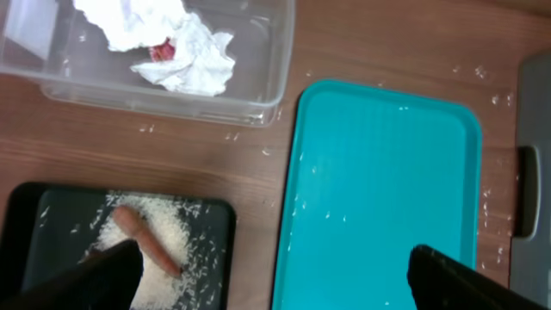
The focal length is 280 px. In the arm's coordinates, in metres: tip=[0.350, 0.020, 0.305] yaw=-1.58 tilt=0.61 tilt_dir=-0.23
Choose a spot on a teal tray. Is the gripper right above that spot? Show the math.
Teal tray: pixel (381, 193)
Spot straight below the gripper: (242, 208)
Offset right in the image ≈ 0.211 m
Offset up in the image ≈ 0.023 m
Image right, in the arm's axes = (cos(yaw), sin(yaw)) = (cos(-1.58), sin(-1.58)) = (-0.009, -1.000)
Image up, in the arm's axes = (-sin(yaw), cos(yaw)) = (1.000, -0.009)
Move = offset right × image right + offset up × image up = 0.211 × (-0.009, -1.000) + 0.023 × (1.000, -0.009) = (0.021, -0.211) m
Goal = tip + move = (0.350, 0.020) + (0.021, -0.211) = (0.371, -0.191) m
Distance to move = √(0.021² + (-0.211)²) = 0.212 m
Lined up (within 0.02 m)? 0.212 ≥ 0.02, so no
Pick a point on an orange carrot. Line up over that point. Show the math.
Orange carrot: pixel (126, 218)
Spot straight below the gripper: (242, 208)
Offset right in the image ≈ -0.146 m
Offset up in the image ≈ -0.011 m
Image right, in the arm's axes = (cos(yaw), sin(yaw)) = (cos(-1.58), sin(-1.58)) = (-0.009, -1.000)
Image up, in the arm's axes = (-sin(yaw), cos(yaw)) = (1.000, -0.009)
Move = offset right × image right + offset up × image up = -0.146 × (-0.009, -1.000) + (-0.011) × (1.000, -0.009) = (-0.010, 0.146) m
Goal = tip + move = (0.350, 0.020) + (-0.010, 0.146) = (0.340, 0.166) m
Distance to move = √((-0.010)² + 0.146²) = 0.146 m
Lined up before the move (within 0.02 m)? 0.146 ≥ 0.02, so no
